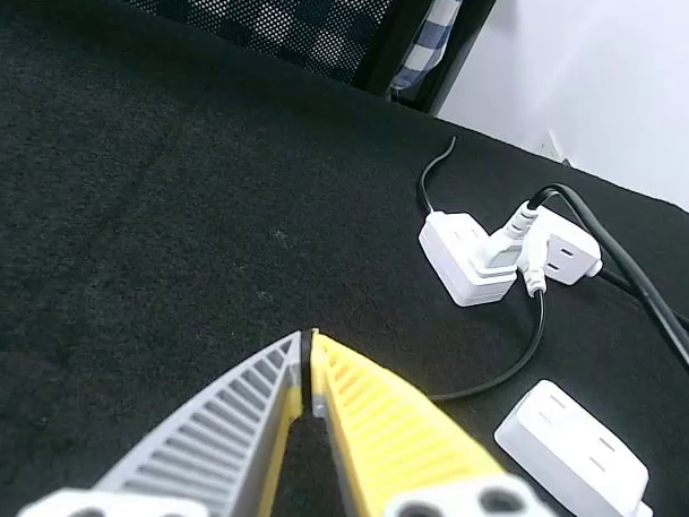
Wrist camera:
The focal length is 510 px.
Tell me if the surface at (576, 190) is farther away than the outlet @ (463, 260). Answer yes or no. yes
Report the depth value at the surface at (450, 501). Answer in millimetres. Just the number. 73
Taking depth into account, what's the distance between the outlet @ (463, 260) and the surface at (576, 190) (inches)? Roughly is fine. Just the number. 8
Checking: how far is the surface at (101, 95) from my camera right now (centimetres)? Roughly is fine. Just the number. 27
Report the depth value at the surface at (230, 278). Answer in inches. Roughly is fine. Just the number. 8
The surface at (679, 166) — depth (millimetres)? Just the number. 1079
